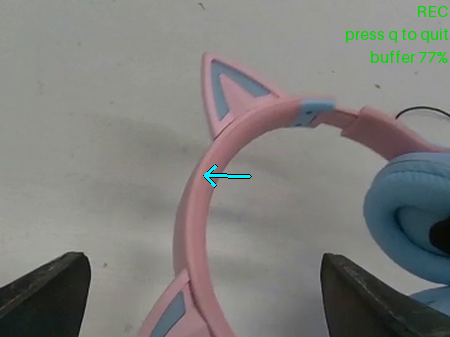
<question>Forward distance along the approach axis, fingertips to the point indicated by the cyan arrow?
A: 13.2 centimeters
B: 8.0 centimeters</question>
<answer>B</answer>
